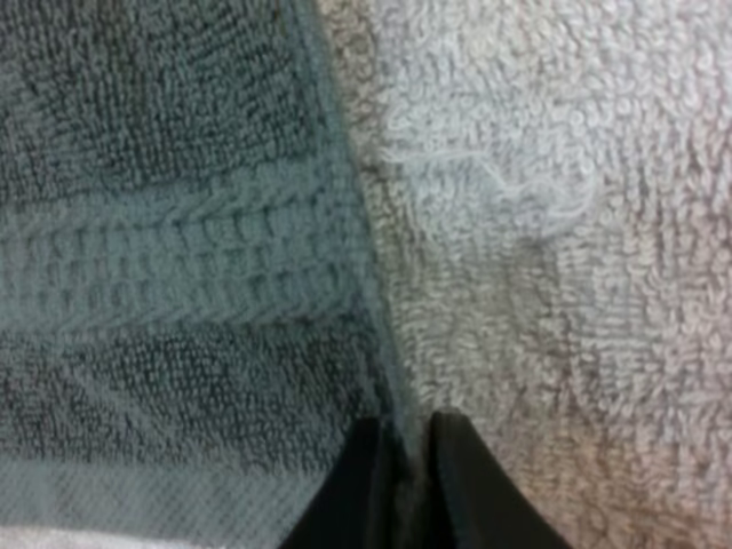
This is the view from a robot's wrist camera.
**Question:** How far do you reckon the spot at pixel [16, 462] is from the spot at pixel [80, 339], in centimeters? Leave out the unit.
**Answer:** 4.2

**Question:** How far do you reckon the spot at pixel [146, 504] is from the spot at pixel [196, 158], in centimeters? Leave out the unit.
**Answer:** 7.6

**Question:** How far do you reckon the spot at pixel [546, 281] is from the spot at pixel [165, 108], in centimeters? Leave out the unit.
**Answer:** 7.4

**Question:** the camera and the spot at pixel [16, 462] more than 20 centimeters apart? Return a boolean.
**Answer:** False

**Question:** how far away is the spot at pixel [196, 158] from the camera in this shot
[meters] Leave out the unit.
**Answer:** 0.127

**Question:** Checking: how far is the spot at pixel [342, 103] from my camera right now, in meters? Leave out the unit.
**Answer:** 0.114

